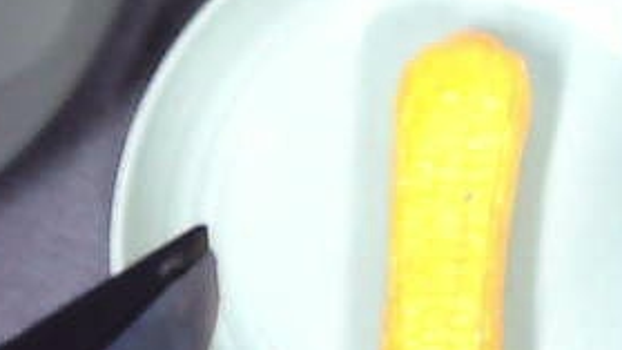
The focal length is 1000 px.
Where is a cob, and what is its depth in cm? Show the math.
Location: (451, 275)
Edge pixels: (383, 275), (503, 283)
Size in the image = √((503 − 383)² + (283 − 275)²) = 120 px
Real size ≈ 3.3 cm
Distance = focal length × real size / size in the image = 1000 × 3.3 / 120 = 27.5 cm
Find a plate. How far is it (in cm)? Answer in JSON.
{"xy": [255, 130], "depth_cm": 31.7}
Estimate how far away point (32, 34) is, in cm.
27.0
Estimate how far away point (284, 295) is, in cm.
30.6
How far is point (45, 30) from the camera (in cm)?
27.4
